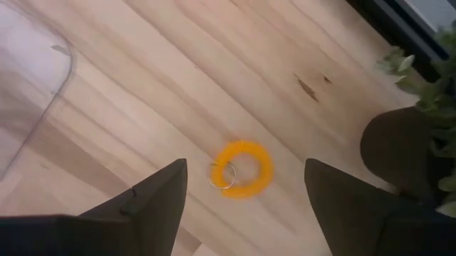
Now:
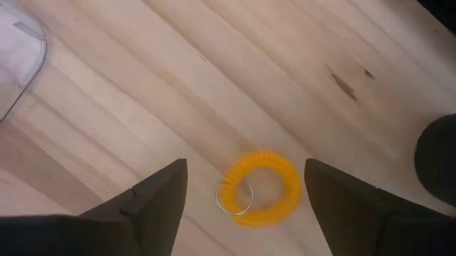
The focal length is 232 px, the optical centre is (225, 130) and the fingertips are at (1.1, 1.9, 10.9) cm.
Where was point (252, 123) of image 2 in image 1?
[235, 118]
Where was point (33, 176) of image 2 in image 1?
[66, 161]
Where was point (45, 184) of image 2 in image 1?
[75, 168]
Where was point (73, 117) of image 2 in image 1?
[95, 115]
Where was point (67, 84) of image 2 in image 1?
[89, 89]
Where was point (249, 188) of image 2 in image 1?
[233, 169]
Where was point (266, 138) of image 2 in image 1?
[246, 130]
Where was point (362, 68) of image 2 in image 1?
[322, 76]
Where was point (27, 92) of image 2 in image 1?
[58, 96]
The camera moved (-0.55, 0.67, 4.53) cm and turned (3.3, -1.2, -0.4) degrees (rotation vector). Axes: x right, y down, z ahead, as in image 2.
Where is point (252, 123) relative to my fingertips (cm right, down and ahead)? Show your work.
In image 1: (235, 118)
Lens distortion: small
Corrected for the turn = (235, 118) rotated by (-3.3, 1.2, 0.4) degrees = (240, 131)
Shift in x = 240 - 252 = -12 px
Pixels from centre = 240 - 225 = 15 px
Depth = (focal length * move right - pixels from centre * move ahead) / shift = (232 * (-0.55) - 15 * 4.53) / (-12) = (-127.6 - 67.95) / (-12) = -195.55 / (-12) = 16.3 cm
Right of the camera = (x - centre x) * depth / focal length = (252 - 225) * 16.3 / 232 = 1.9 cm
Down from the camera = (y - centre y) * depth / focal length = (123 - 130) * 16.3 / 232 = -0.5 cm
From the fingertips = (right, down, depth) - fingertips = (1.9, -0.5, 16.3) - (1.1, 1.9, 10.9) = (0.8, -2.4, 5.4) cm
If I closed now, would that point be between the fingertips? no
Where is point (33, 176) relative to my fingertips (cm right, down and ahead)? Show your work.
In image 1: (66, 161)
Lens distortion: small
Corrected for the turn = (66, 161) rotated by (-3.3, 1.2, 0.4) degrees = (71, 173)
Shift in x = 71 - 33 = 38 px
Pixels from centre = 71 - 225 = -154 px
Depth = (focal length * move right - pixels from centre * move ahead) / shift = (232 * (-0.55) - (-154) * 4.53) / 38 = (-127.6 - (-697.62)) / 38 = 570.02 / 38 = 15.0 cm
Right of the camera ~ -12.6 cm
Down from the camera ~ 3.0 cm
From the fingertips = (right, down, depth) - fingertips = (-12.6, 3.0, 15.0) - (1.1, 1.9, 10.9) = (-13.7, 1.1, 4.1) cm
If I closed now, would that point be between the fingertips? no
